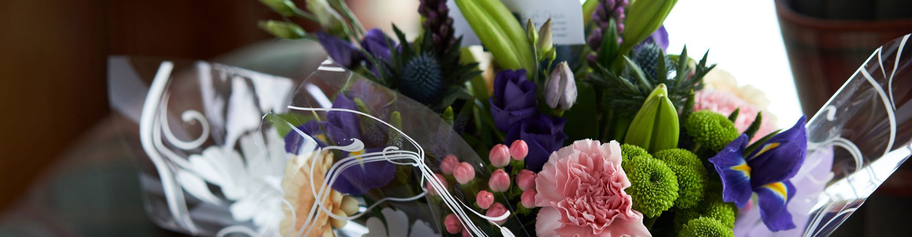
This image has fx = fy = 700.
For the purple iris at pixel 764,173, is its width over 10cm?
Answer:
no
I'm about to grab the flower bud at pixel 655,123. How wide is it, in centimetres?
Answer:
3cm
The flower bud at pixel 655,123 is how far from the purple flower petal at pixel 734,172, in centimetres?
Answer:
6cm
What's the 3D distance the pink carnation at pixel 729,106 to the purple iris at pixel 764,173, in centimetres?
Answer:
11cm
How far is the purple iris at pixel 764,173 from where the picture was taken, in centimetres?
Answer:
43cm
